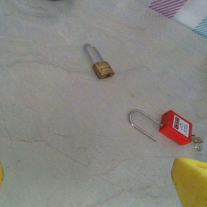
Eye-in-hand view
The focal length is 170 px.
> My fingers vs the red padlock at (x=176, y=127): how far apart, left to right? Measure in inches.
Right: 5.6 in
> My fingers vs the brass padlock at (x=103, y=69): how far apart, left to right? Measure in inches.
Right: 1.1 in
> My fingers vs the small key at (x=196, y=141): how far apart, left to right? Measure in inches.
Right: 7.3 in
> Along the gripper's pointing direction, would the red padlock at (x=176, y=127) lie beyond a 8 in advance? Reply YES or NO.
NO
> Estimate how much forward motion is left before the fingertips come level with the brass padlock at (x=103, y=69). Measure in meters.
Roughly 0.203 m
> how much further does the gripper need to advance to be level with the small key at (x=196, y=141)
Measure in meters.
Roughly 0.156 m
